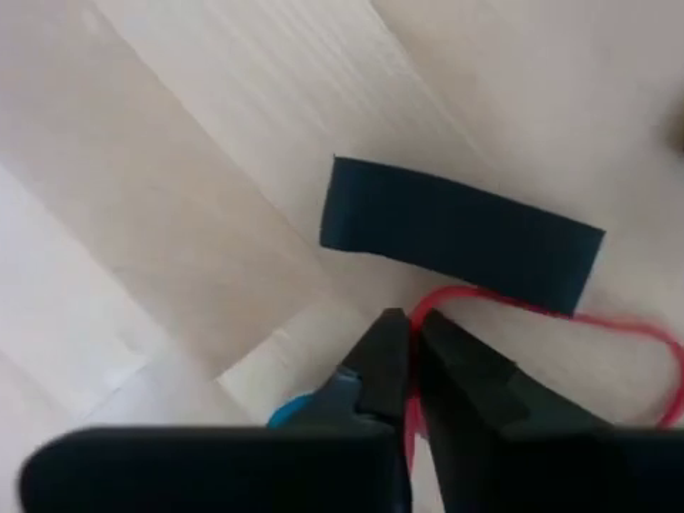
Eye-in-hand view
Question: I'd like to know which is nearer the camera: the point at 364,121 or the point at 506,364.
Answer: The point at 506,364

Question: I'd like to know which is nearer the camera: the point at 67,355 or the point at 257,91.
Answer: The point at 257,91

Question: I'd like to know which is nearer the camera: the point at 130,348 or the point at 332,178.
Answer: The point at 332,178

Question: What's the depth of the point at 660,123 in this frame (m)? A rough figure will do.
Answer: 0.09 meters

